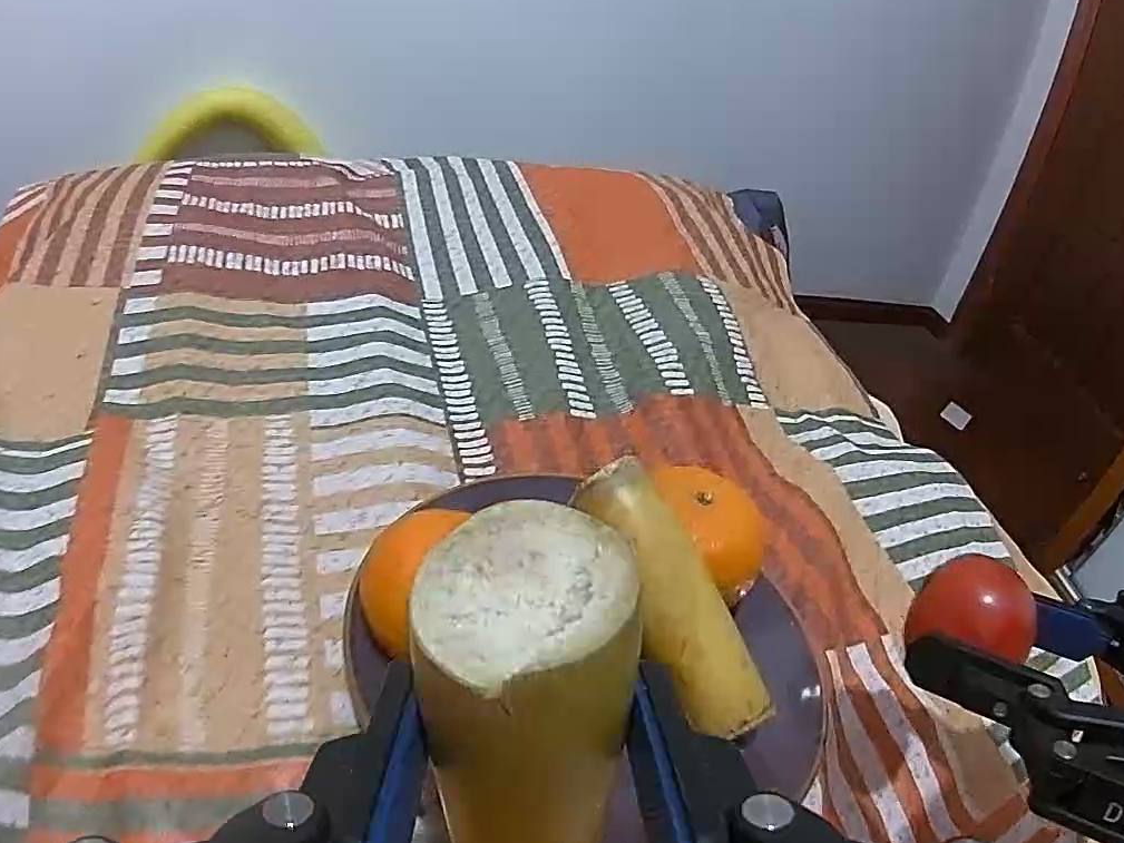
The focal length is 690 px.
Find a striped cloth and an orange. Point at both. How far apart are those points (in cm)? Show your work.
Striped cloth: at (62, 606), depth ≈ 22.6 cm
Orange: at (391, 566), depth ≈ 22.7 cm
Gap across the image ≈ 14.2 cm
Depth gap = 22.7 - 22.6 = 0.1 cm
Straight-line distance = sqrt(gap across the image^2 + depth gap^2) = sqrt(14.2^2 + 0.1^2) = 14.2 cm
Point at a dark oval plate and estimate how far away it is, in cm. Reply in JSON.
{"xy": [781, 752], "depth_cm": 24.2}
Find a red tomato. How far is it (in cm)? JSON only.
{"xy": [973, 600], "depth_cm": 17.9}
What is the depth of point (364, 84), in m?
1.042
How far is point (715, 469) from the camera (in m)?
0.370
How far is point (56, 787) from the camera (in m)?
0.180
